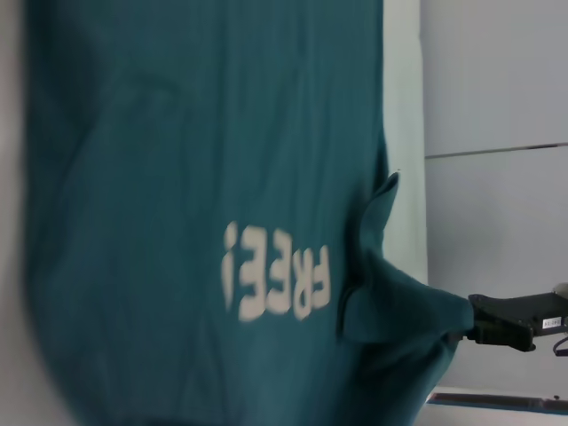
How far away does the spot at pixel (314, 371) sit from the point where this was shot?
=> 41.0 centimeters
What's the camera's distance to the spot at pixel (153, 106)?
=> 25.1 centimeters
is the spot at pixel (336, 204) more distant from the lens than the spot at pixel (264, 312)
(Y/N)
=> Y
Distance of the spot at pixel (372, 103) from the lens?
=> 60.0 centimeters
